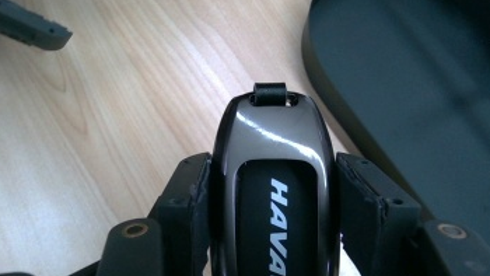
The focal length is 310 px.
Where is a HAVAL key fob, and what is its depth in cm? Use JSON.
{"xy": [273, 219], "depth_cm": 8.2}
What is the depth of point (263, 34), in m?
0.25
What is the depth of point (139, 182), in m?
0.22
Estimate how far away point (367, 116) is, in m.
0.23
